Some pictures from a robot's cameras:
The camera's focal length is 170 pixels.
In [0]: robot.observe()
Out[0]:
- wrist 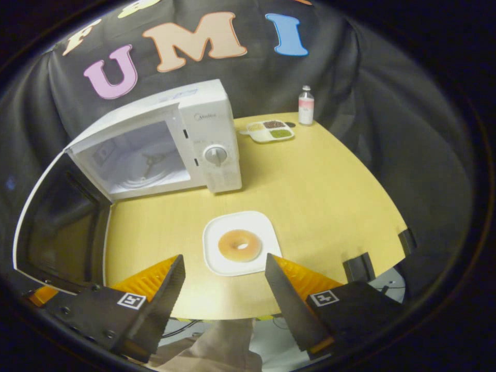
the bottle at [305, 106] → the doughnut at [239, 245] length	605mm.
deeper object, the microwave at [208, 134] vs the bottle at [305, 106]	The bottle.
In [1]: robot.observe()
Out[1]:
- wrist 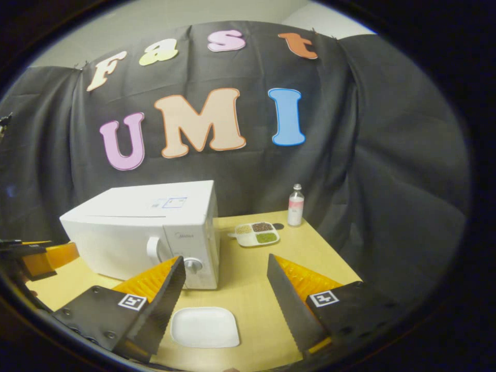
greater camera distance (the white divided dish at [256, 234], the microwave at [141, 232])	The white divided dish.
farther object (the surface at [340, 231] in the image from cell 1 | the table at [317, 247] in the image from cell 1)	The surface at [340, 231] in the image from cell 1.
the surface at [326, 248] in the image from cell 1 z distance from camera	515mm.
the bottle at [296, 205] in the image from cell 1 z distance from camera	663mm.
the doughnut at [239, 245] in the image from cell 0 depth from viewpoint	300mm.
